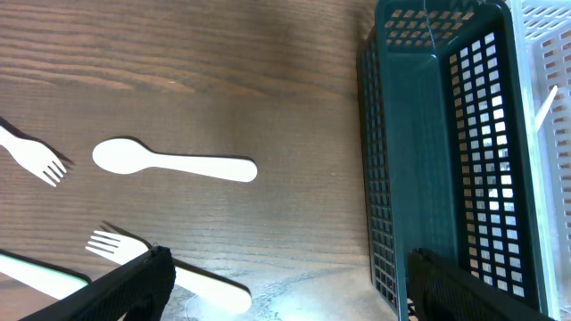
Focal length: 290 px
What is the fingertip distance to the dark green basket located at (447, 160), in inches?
11.7
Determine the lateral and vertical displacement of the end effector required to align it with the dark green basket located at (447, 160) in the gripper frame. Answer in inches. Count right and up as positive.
[7.1, -2.8]
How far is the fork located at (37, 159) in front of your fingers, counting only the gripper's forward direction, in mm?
174
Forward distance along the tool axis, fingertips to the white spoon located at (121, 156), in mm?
187
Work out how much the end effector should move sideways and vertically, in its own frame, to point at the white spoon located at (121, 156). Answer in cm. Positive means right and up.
[-16.4, -5.0]
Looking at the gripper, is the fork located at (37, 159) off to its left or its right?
left
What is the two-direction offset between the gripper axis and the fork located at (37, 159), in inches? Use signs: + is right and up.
[-9.4, -1.8]
